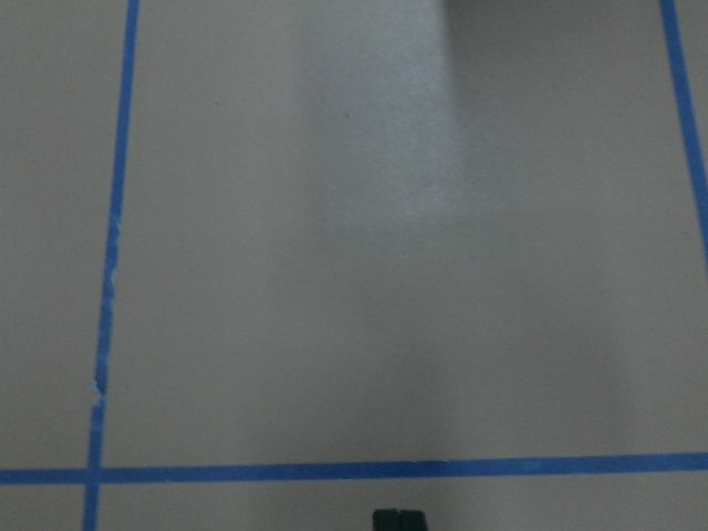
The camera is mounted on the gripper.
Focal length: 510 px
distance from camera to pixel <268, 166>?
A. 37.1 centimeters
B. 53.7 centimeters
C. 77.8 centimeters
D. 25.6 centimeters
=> A
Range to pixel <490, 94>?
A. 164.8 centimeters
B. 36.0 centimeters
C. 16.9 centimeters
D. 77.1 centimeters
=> B
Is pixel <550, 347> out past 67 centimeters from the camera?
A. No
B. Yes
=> A
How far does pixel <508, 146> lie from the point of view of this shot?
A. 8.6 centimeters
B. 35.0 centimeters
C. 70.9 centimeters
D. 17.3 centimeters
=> B
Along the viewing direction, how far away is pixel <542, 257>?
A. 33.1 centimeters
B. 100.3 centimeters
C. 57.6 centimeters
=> A
